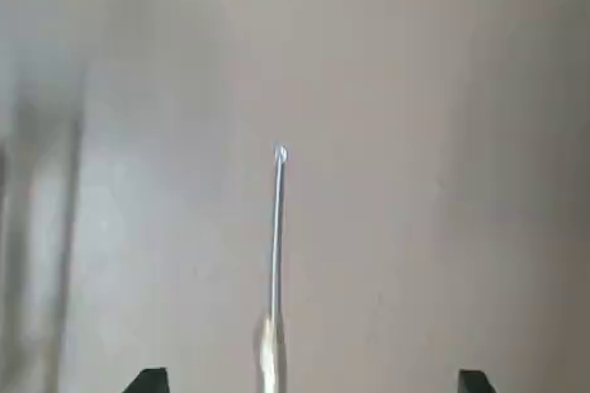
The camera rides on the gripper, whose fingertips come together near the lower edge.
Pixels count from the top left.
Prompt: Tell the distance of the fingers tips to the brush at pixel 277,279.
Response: 6.1 inches

